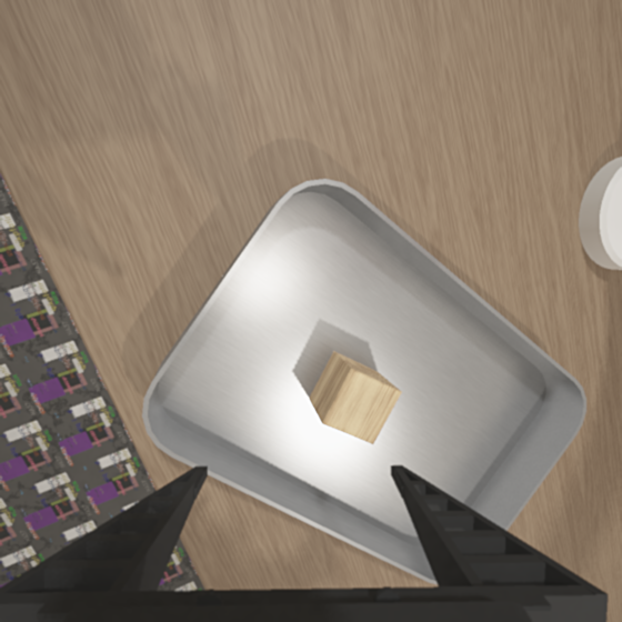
distance camera to the cube near (x=353, y=398): 228 millimeters
depth of the tray near (x=388, y=322): 268 millimeters
line length the tray near (x=388, y=322) to the cube near (x=353, y=398): 67 millimeters
measured depth of the spot at pixel (x=9, y=321): 1026 millimeters
